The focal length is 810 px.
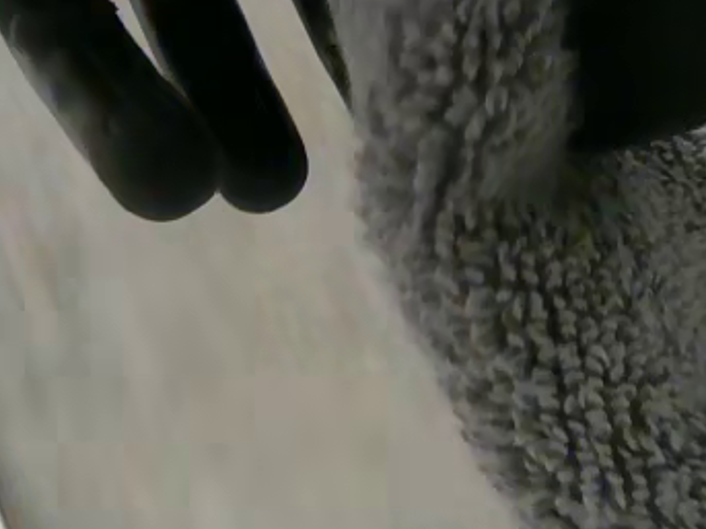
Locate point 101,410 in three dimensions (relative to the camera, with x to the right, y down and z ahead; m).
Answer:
(-0.187, 0.108, 0.617)

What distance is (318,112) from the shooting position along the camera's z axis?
23.14 inches

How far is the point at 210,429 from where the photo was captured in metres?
0.611

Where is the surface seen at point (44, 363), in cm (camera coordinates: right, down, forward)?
(-23.0, 7.3, 61.8)

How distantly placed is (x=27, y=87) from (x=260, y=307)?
23.9 cm

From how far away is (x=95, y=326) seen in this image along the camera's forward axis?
0.613m

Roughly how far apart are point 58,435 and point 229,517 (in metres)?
0.142

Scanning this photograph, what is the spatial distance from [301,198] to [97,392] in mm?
210

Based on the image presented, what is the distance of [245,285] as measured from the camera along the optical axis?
0.601 metres

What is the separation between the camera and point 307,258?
1.955ft

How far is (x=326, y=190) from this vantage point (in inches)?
23.29

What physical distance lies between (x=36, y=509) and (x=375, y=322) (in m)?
0.293

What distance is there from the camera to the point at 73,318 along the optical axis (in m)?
0.614

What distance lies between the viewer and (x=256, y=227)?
597mm

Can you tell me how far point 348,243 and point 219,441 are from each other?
17.6 centimetres

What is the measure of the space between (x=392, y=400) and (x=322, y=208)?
14.9 centimetres

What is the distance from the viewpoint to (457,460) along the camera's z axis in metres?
0.598

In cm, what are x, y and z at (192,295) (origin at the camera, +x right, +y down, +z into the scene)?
(-11.8, 2.2, 60.5)
